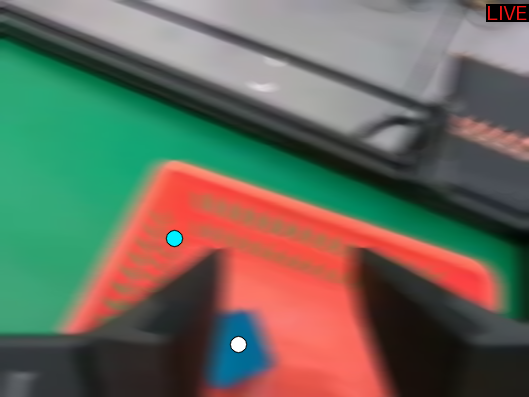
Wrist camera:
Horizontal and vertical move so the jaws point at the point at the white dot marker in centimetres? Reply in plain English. Translate 1.7 cm to the left and 6.1 cm down.
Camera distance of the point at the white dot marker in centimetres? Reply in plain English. It's roughly 16.1 cm from the lens.
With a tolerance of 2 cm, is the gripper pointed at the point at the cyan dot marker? Nope
